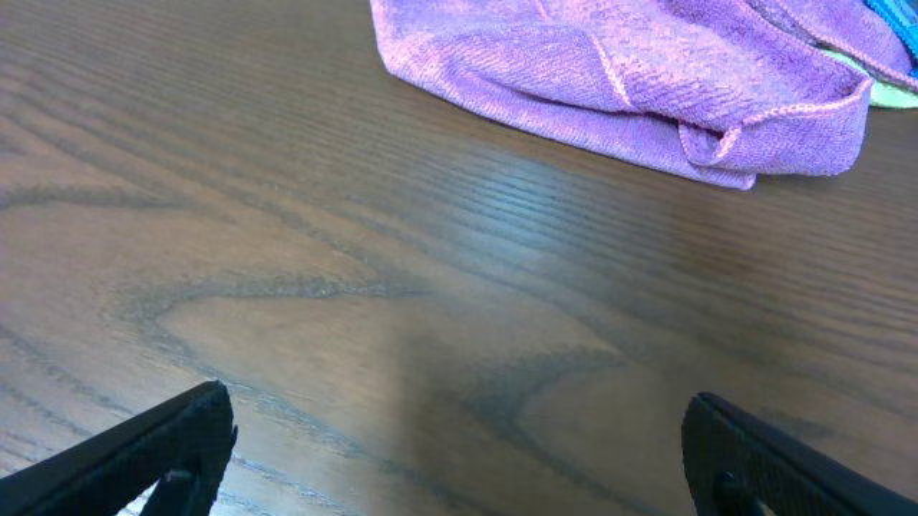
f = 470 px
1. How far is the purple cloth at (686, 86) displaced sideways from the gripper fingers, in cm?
Approximately 9.4cm to the right.
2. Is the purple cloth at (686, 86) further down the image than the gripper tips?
No.
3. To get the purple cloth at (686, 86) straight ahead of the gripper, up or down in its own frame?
It's up in the gripper's frame.
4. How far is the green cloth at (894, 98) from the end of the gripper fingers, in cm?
Distance is 29.1cm.
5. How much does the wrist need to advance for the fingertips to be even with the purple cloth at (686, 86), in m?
Around 0.131m to go.
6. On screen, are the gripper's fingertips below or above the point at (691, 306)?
The gripper's fingertips appear below the point at (691, 306) in the picture.
